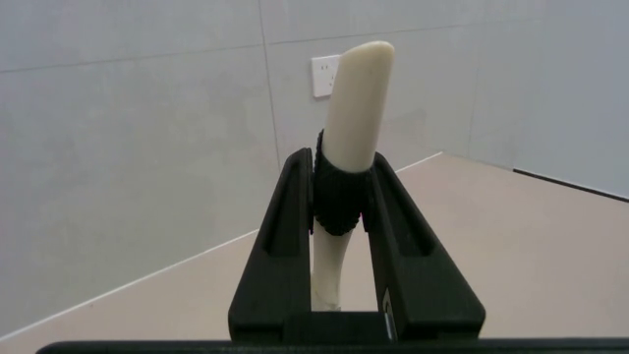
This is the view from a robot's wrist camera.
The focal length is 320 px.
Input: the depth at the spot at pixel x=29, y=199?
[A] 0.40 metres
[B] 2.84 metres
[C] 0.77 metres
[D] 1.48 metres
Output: [A]
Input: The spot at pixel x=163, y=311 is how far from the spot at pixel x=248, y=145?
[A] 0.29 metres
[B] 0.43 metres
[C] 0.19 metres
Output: [A]
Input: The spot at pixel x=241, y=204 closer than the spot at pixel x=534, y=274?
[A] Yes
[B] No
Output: [B]
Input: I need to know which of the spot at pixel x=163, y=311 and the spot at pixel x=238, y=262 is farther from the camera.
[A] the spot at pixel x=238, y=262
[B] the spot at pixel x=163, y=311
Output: [A]
